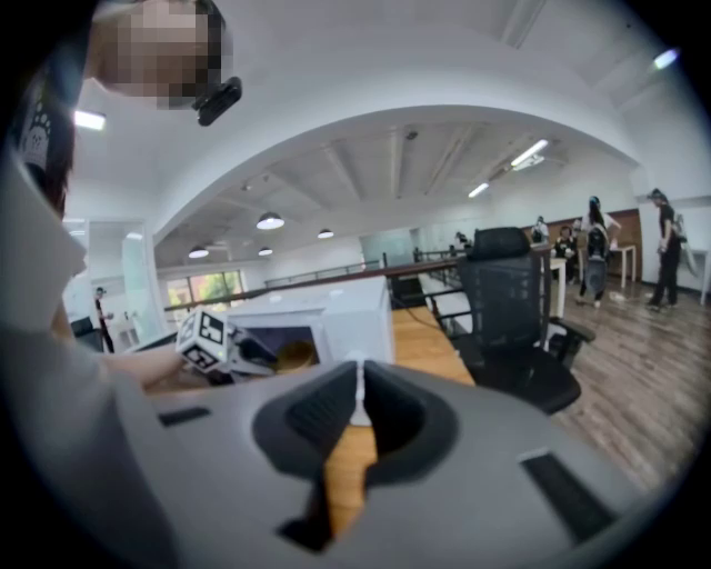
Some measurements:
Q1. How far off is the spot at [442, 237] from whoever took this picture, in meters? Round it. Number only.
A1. 5.6

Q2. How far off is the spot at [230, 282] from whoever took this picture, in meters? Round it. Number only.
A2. 6.0

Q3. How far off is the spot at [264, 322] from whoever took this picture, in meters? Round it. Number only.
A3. 0.3

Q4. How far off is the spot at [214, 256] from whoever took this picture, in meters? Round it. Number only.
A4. 4.8

